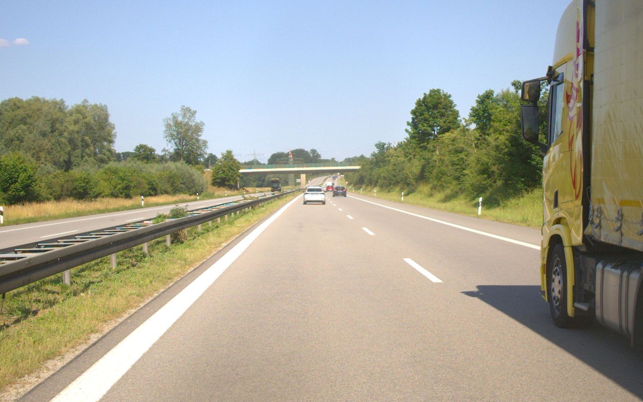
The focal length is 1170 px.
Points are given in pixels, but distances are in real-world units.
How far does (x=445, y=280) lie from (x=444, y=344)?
7289mm

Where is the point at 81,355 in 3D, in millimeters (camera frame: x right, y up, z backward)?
(-2134, -1360, -10348)

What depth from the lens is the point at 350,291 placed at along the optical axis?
1659cm

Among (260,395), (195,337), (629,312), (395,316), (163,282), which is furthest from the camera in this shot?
(163,282)

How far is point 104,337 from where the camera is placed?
11558mm

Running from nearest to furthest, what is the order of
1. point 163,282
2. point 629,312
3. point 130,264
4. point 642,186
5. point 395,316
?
point 642,186 → point 629,312 → point 395,316 → point 163,282 → point 130,264

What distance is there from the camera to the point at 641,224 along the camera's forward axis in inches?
366

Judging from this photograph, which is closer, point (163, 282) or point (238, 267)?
point (163, 282)

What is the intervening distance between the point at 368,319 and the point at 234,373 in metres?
4.00

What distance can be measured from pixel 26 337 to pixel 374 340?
334 centimetres

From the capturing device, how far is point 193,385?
873 cm

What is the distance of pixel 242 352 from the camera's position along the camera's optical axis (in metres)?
10.5

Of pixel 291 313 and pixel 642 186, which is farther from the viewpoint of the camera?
pixel 291 313

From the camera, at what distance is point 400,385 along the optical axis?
8.84 meters

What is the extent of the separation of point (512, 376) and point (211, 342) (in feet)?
10.5

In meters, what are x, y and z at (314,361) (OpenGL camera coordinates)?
(-0.06, -1.36, -10.00)

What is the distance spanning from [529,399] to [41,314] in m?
6.56

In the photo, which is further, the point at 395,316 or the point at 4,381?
the point at 395,316

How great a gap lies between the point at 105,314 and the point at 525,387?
5764 mm

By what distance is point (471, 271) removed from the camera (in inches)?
805

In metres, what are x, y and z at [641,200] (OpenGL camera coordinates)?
(2.57, 0.01, -9.39)

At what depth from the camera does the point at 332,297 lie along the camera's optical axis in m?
15.6

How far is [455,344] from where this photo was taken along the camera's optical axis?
11076 millimetres
